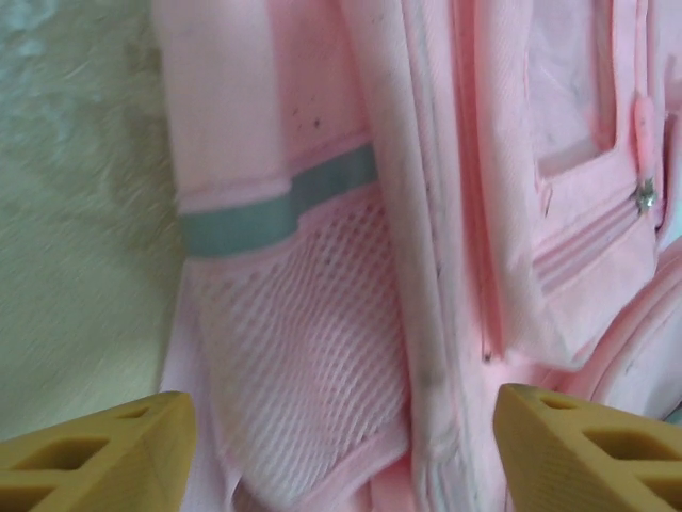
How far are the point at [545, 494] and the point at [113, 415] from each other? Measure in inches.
~3 inches.
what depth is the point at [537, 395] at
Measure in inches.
~3 inches.
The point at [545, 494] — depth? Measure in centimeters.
~7 centimeters.
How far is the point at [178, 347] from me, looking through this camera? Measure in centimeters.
~12 centimeters.
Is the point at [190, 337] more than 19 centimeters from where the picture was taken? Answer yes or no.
No.
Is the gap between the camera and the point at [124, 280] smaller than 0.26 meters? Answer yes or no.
Yes.
